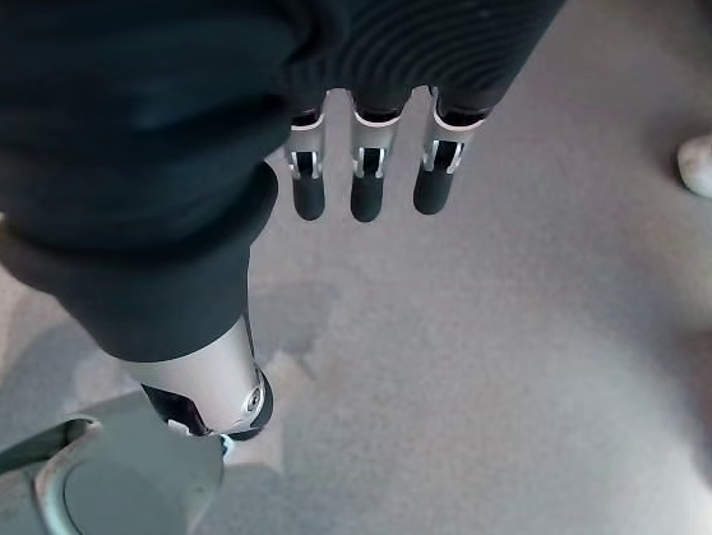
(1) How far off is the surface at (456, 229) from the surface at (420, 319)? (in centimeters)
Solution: 14.4 centimeters.
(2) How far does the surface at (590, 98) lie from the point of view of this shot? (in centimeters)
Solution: 69.6 centimeters.
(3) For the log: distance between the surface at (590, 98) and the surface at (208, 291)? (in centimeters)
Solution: 77.3 centimeters.
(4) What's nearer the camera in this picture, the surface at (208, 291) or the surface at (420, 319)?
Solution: The surface at (208, 291).
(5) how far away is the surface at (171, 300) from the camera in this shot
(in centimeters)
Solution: 9.0 centimeters.
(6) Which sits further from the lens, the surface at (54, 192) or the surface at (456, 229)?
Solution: The surface at (456, 229).
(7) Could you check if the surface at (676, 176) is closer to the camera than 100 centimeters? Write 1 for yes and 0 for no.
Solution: 1
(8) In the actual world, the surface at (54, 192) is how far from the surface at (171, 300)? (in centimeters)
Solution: 3.4 centimeters.
